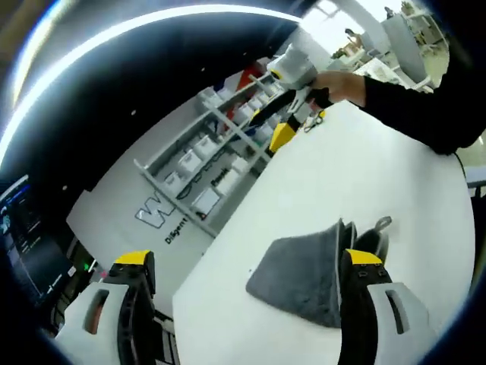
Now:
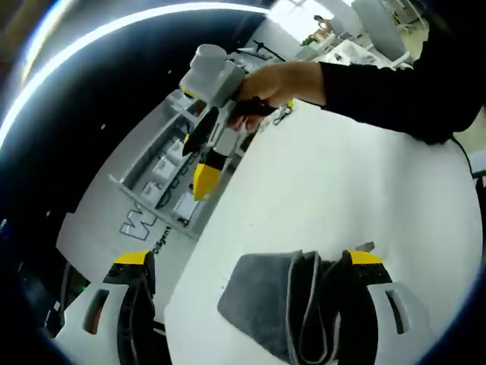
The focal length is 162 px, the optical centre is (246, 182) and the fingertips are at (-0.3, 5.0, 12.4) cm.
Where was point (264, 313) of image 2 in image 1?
[300, 286]
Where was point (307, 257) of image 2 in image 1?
[347, 228]
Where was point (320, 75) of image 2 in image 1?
[364, 87]
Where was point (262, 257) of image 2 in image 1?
[298, 239]
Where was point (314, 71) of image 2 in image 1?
[360, 81]
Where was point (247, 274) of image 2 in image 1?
[282, 254]
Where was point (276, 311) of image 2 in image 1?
[313, 281]
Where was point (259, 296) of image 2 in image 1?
[294, 272]
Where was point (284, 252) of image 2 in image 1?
[321, 231]
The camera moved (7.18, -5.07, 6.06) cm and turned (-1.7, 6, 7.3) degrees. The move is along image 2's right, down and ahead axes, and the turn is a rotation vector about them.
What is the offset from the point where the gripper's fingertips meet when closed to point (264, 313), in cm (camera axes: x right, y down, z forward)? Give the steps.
In image 1: (300, 286)
Lens distortion: too large to triangulate
Depth by eye ≈ 21.6 cm
Right of the camera ≈ 3.3 cm
Down from the camera ≈ 23.4 cm
Offset = (right, down, depth) - fingertips = (3.3, 23.4, 21.6) - (-0.3, 5.0, 12.4) = (3.6, 18.4, 9.2) cm
Between the fingers? no
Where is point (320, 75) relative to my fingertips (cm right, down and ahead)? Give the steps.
In image 1: (364, 87)
Lens distortion: too large to triangulate
Depth by eye ≈ 17.1 cm
Right of the camera ≈ 10.4 cm
Down from the camera ≈ -14.8 cm
Offset = (right, down, depth) - fingertips = (10.4, -14.8, 17.1) - (-0.3, 5.0, 12.4) = (10.7, -19.8, 4.7) cm
Between the fingers? no
